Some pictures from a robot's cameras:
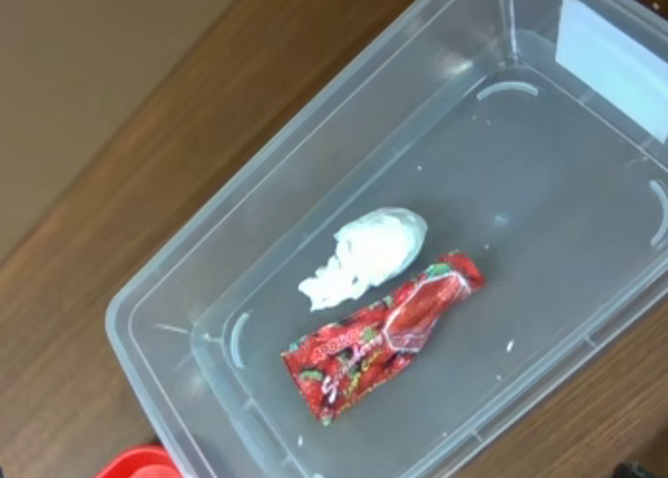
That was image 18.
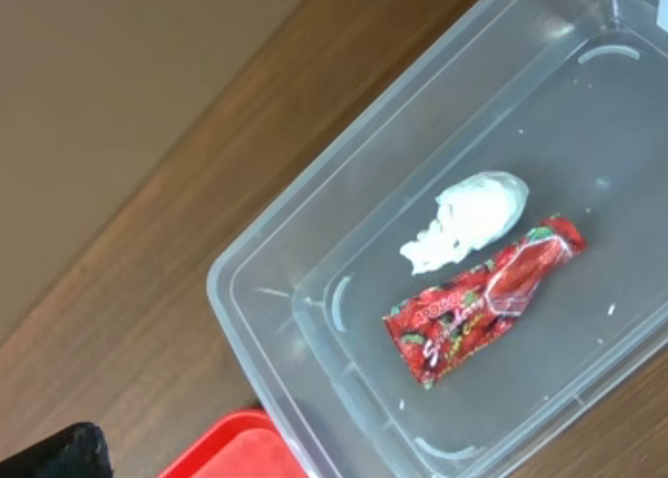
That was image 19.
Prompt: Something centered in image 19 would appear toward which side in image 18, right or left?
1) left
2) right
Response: 1

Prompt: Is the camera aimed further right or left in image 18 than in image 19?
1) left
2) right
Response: 2

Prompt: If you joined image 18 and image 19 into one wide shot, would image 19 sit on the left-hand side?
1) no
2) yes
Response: 2

